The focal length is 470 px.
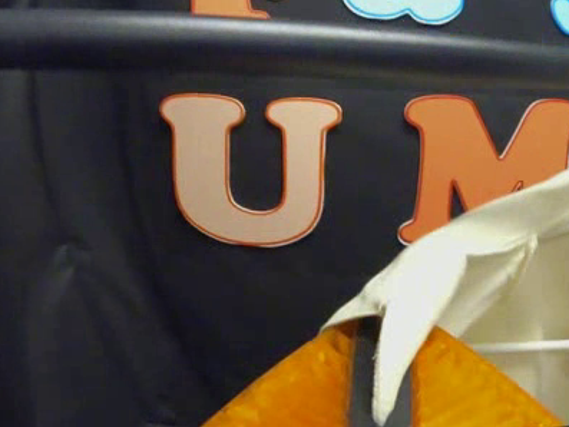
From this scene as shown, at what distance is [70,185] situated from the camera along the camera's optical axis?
31.74 inches

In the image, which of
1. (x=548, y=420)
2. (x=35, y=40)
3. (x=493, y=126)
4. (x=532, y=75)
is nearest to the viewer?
(x=548, y=420)

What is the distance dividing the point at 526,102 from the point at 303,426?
77.1 centimetres

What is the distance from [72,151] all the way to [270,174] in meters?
0.381

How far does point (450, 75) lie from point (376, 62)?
0.094 ft

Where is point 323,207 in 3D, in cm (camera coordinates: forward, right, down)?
(80.0, 6.7, -1.2)

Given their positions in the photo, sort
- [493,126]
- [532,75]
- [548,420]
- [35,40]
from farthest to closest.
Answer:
1. [493,126]
2. [532,75]
3. [35,40]
4. [548,420]

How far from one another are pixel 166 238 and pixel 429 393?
82.0 centimetres

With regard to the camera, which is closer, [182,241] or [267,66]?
[267,66]

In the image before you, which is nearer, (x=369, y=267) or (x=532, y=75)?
(x=532, y=75)

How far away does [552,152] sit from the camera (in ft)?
2.284

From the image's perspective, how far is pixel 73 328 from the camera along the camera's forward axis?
0.792 metres

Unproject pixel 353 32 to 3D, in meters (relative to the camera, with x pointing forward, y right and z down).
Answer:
(0.131, 0.020, -0.064)

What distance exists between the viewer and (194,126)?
0.794 meters

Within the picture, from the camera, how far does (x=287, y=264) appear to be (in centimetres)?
84.7

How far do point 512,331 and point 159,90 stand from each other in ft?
2.526

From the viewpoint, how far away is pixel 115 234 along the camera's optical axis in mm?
876

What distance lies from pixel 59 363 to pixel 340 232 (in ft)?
1.983

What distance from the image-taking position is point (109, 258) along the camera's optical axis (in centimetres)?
87.5

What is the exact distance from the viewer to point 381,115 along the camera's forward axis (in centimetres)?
74.6

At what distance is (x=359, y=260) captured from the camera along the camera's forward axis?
32.32 inches

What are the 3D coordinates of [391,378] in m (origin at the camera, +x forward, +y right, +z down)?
(0.108, 0.024, 0.049)

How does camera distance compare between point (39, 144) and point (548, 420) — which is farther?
point (39, 144)
